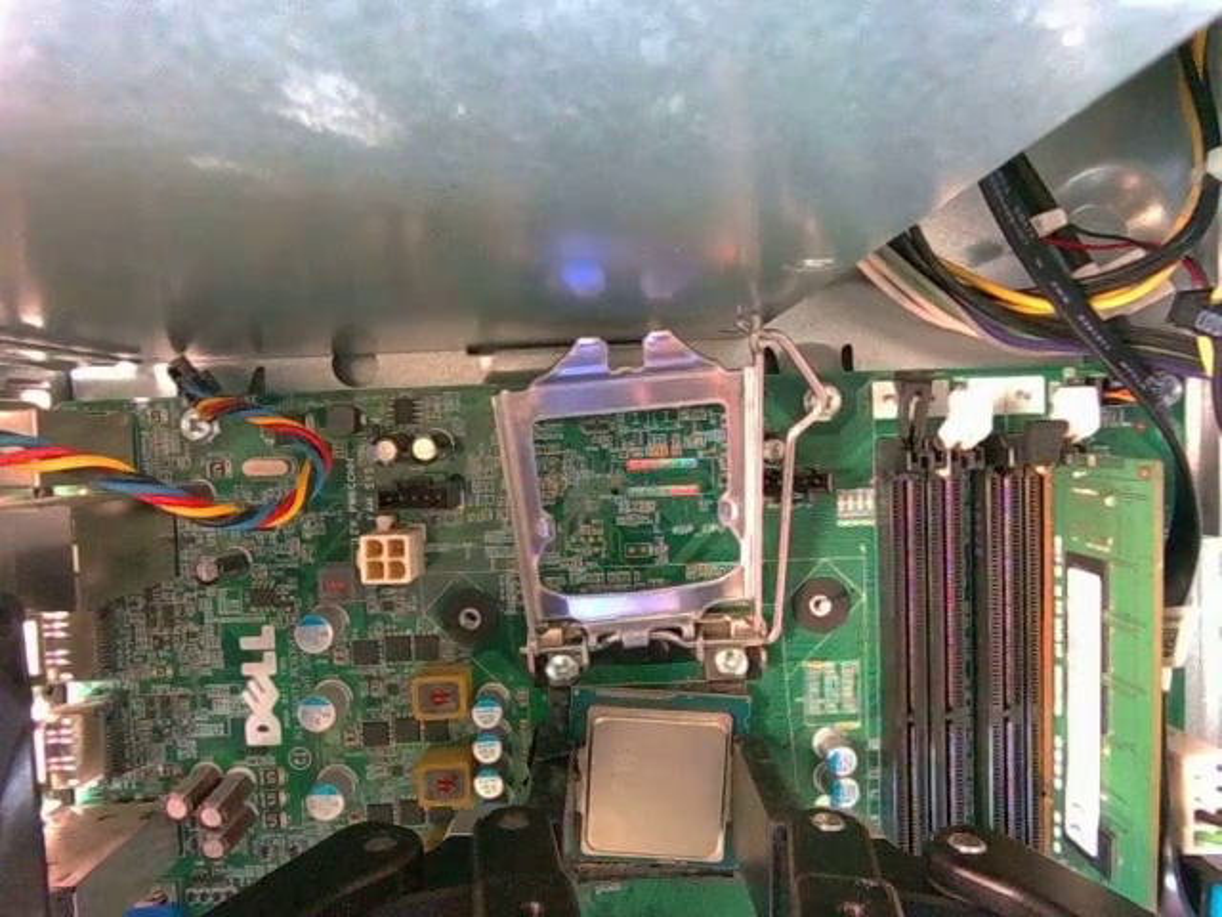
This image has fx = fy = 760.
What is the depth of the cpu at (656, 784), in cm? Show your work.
Real size ≈ 3.2 cm
Opposite edges: (653, 858), (660, 711)
Apparent size = sqrt((660 - 653)^2 + (858 - 711)^2) = 147 px
Distance = focal length * real size / apparent size = 760 * 3.2 / 147 = 16.5 cm
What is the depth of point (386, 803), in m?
0.165
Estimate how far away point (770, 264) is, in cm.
9.2
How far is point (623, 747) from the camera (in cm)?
15.7
